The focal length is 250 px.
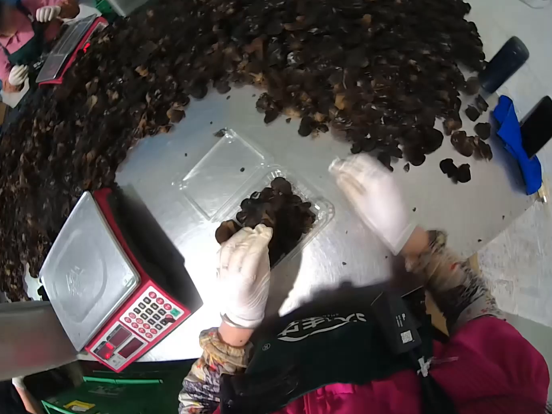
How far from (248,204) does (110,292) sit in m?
0.296

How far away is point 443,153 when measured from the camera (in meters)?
0.395

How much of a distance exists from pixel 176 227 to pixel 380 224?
0.363 m

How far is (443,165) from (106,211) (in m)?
0.661

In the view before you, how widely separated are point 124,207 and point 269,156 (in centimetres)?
34.1

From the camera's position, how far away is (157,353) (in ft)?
1.403

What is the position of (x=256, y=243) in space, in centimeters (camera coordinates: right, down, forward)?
(-2.3, 4.4, 29.2)

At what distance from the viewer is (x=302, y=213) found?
39.1cm

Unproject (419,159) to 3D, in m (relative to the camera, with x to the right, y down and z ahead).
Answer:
(0.269, -0.086, 0.397)

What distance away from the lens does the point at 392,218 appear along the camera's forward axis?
0.963 ft

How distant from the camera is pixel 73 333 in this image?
0.346 m

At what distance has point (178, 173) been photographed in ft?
1.527

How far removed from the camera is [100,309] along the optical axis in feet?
1.114

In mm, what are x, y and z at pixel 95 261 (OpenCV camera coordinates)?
(-327, 105, 353)

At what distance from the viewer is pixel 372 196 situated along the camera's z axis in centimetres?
29.8

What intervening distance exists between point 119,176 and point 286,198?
39.5 cm

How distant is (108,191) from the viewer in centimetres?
45.1
